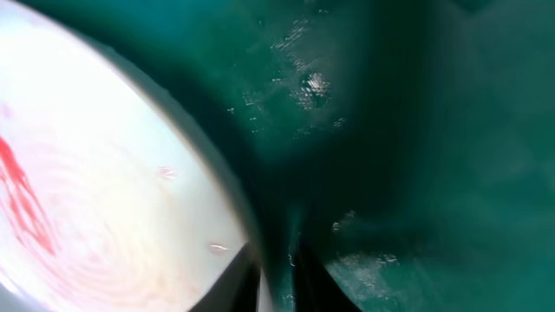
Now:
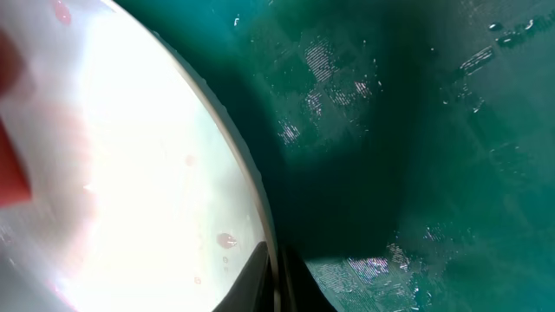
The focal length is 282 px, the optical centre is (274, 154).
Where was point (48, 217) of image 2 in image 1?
out of view
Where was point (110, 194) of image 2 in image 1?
[21, 162]
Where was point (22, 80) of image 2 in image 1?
out of view
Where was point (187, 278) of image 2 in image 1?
[101, 240]
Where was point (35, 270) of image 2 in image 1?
out of view
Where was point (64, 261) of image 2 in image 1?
out of view
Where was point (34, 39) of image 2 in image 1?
out of view
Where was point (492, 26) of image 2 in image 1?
out of view
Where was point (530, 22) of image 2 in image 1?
out of view
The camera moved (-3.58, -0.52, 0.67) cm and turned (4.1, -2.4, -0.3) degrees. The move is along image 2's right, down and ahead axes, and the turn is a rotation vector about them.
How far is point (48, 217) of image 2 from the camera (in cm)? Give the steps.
Same point in image 1: out of view, so can't triangulate
Depth ≈ 14.0 cm
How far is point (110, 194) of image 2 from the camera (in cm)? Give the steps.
Same point in image 1: (21, 162)
Lens distortion: small
Without the rotation = (21, 162) rotated by (-4.1, 2.4, 0.3) degrees = (40, 180)
Disparity in x = 40 - 110 = -70 px
Pixels from centre = 40 - 274 = -234 px
Depth = (focal length × move right - pixels from centre × move ahead) / disparity = (282 × (-3.58) - (-234) × 0.67) / (-70) = (-1009.56 - (-156.78)) / (-70) = -852.78 / (-70) = 12.2 cm
